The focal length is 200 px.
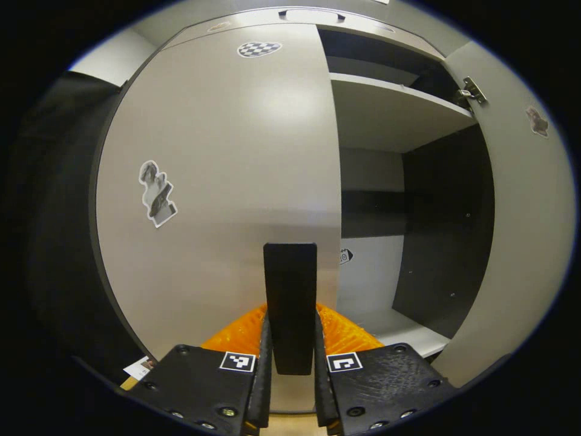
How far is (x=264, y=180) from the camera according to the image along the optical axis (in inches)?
5.65

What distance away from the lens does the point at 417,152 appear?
0.331 m

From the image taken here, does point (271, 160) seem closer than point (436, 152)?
Yes

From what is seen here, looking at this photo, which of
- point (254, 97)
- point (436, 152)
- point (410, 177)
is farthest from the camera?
point (410, 177)

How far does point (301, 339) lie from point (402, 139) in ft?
1.298

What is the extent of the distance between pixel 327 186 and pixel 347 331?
4.49 inches

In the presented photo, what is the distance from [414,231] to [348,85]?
1.156ft

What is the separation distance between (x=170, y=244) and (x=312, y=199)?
130 mm

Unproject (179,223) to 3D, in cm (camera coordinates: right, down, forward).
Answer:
(-9.4, 0.5, 14.5)

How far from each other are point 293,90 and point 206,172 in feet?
0.367

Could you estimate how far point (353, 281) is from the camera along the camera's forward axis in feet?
1.360

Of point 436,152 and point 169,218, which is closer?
point 169,218

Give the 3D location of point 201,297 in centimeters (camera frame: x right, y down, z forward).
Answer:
(-8.2, 8.2, 15.0)

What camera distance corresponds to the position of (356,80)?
15.0cm

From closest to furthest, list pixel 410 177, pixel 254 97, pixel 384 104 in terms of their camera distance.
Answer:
1. pixel 254 97
2. pixel 384 104
3. pixel 410 177

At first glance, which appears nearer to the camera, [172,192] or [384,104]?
[172,192]

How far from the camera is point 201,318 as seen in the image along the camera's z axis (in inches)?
5.98

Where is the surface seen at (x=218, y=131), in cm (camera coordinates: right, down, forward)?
(-6.1, -8.3, 14.0)

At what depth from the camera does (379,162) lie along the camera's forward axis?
39.5 centimetres

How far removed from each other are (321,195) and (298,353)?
138 mm

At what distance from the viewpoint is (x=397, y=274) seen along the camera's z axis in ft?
1.370

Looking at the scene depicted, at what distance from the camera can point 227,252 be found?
0.483 ft

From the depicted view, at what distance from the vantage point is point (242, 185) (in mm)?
144
